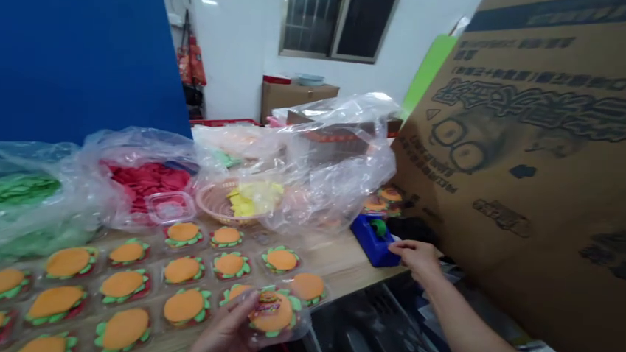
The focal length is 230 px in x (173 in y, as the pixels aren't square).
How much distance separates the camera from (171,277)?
43.1 cm

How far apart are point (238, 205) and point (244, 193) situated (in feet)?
0.227

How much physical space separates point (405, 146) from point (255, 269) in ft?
2.832

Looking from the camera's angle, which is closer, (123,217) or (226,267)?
(226,267)

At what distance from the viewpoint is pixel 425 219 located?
85.5 centimetres

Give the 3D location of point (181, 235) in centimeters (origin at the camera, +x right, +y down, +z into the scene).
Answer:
(-32.5, 19.6, 52.3)

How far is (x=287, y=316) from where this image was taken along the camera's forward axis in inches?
11.12

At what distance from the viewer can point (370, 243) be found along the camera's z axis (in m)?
0.645

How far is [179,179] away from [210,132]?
0.538 metres

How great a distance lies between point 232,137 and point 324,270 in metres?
1.034

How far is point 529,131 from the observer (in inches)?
26.76

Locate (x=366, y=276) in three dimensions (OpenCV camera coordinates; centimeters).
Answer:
(12.9, 32.6, 56.4)

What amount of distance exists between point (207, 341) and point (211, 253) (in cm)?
29.4

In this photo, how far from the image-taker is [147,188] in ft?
2.470

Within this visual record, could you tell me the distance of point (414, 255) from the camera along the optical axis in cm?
50.8

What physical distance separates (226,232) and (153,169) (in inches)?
21.70

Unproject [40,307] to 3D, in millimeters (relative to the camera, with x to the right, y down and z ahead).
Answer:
(-490, 315, 334)

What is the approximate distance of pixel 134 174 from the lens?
2.680 feet

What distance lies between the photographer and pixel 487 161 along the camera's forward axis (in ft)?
2.468
